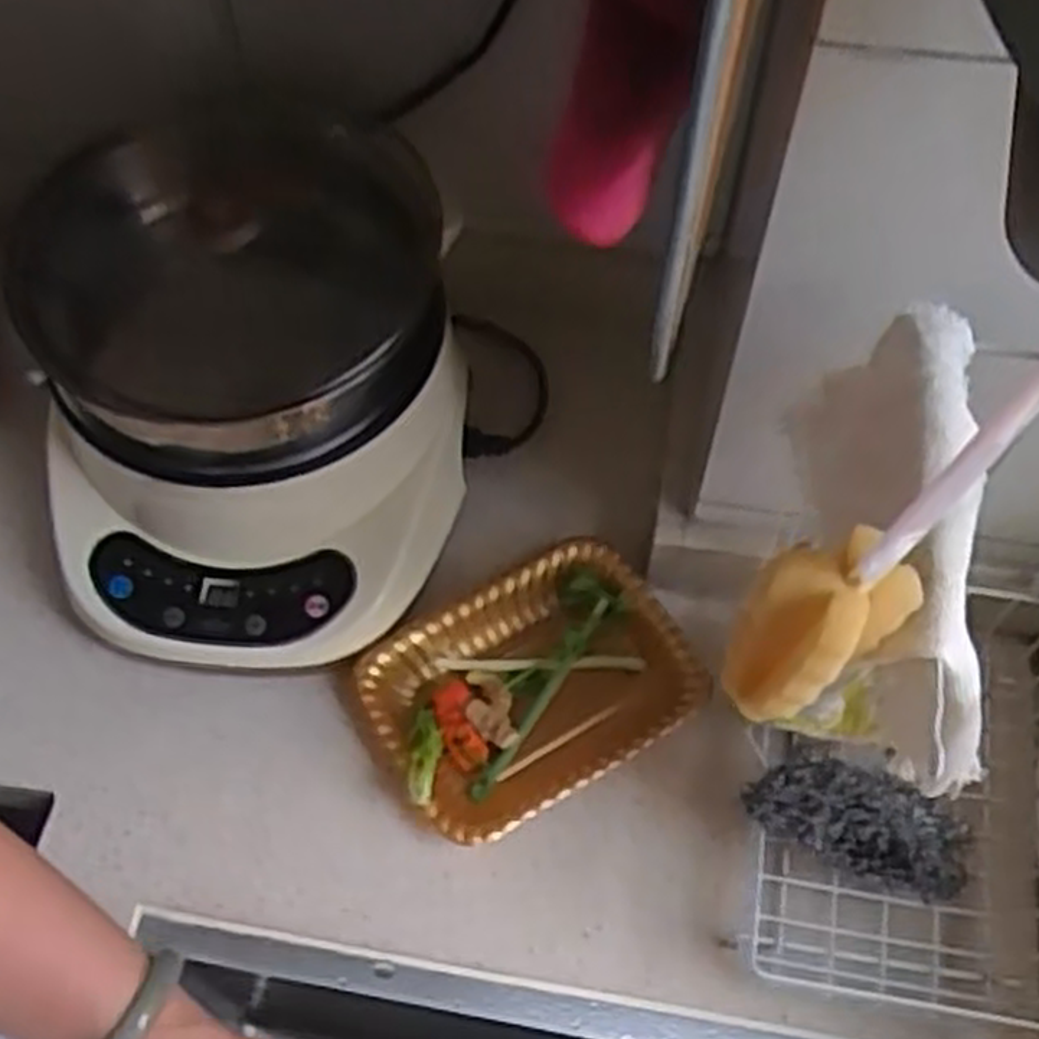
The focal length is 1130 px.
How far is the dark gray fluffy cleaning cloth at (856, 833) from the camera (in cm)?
59.0
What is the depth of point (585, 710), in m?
0.677
